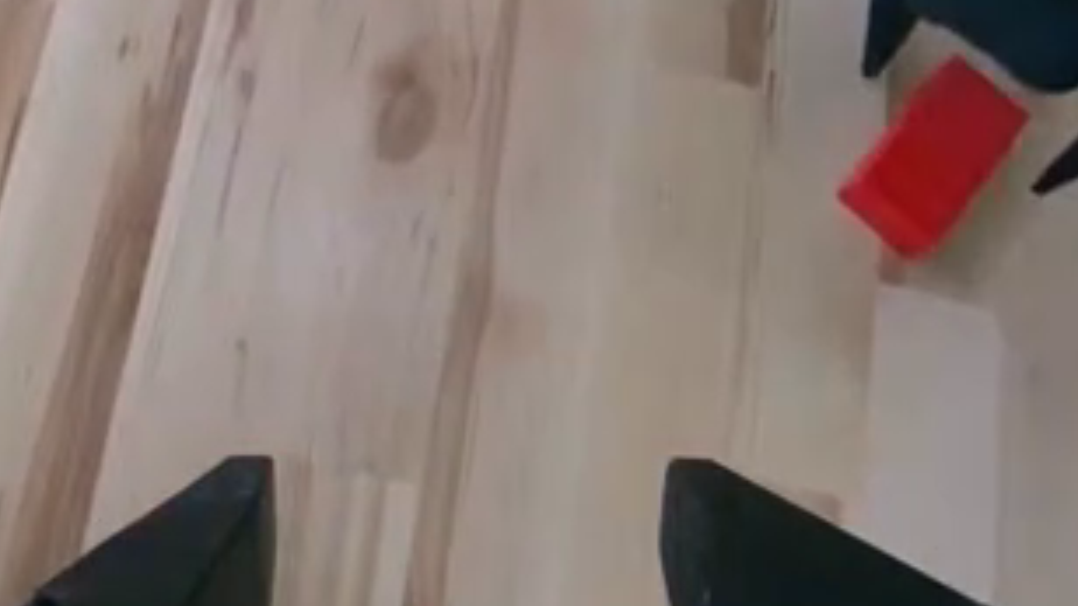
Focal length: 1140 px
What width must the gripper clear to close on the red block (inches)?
1.3 inches
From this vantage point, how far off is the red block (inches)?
14.1 inches
